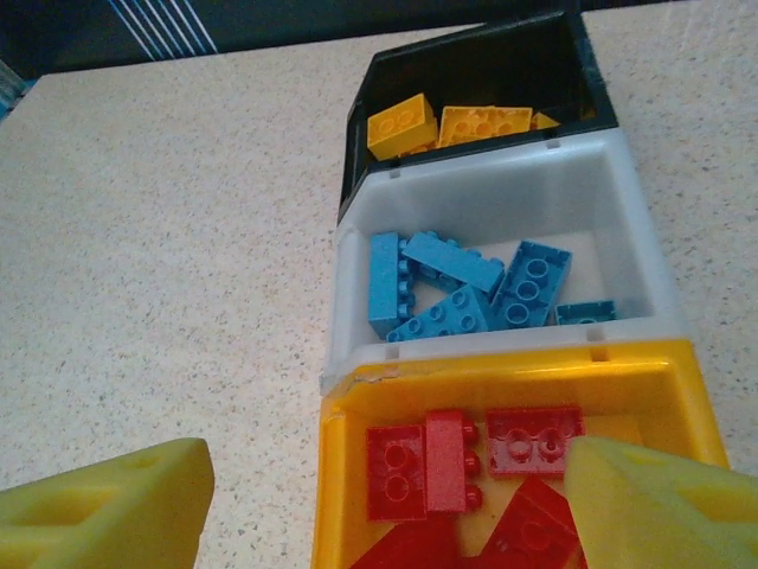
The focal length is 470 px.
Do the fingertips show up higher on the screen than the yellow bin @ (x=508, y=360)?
no
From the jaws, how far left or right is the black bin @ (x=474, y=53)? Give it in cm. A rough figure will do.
6 cm to the right
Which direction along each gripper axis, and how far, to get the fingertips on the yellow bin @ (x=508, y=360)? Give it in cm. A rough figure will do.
5 cm to the right, 4 cm down, 10 cm forward
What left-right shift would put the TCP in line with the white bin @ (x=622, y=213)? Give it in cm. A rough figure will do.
11 cm to the right
